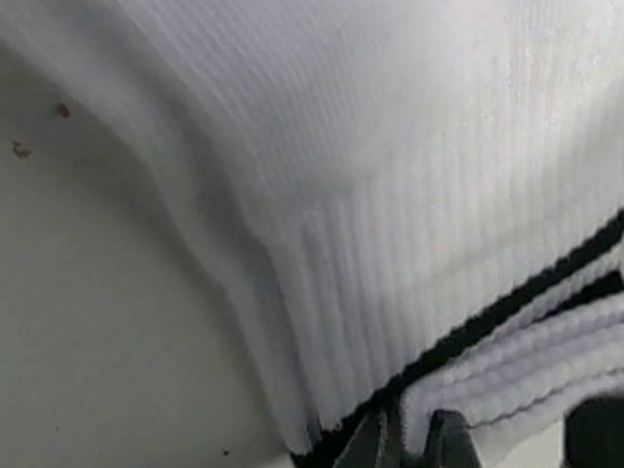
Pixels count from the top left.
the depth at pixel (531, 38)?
Around 122 mm.
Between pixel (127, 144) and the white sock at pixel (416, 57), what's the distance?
Around 39 mm.
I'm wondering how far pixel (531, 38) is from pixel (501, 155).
Around 18 mm.
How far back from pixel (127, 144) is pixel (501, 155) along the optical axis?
Around 33 mm.
